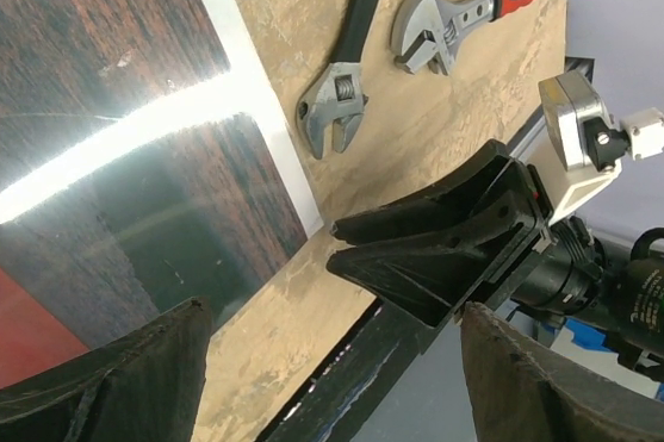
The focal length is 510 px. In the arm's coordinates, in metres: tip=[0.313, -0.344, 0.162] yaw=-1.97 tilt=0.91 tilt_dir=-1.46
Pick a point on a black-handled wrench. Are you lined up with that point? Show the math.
Black-handled wrench: at (333, 101)
Spot straight below the gripper: (112, 187)
Gap right in the picture ~ 0.135 m
Gap up in the picture ~ 0.019 m
Picture right, in the arm's axes = (cos(yaw), sin(yaw)) = (cos(-1.97), sin(-1.97)) = (-0.389, -0.921)
Picture up, in the arm's axes = (-sin(yaw), cos(yaw)) = (0.921, -0.389)
Move = gap right * picture right + gap up * picture up = 0.135 * (-0.389, -0.921) + 0.019 * (0.921, -0.389) = (-0.035, -0.132) m
Target = tip + move = (0.313, -0.344) + (-0.035, -0.132) = (0.278, -0.476) m
Distance to move = sqrt((-0.035)**2 + (-0.132)**2) = 0.137 m
Lined up (within 0.02 m)? 0.137 >= 0.02, so no
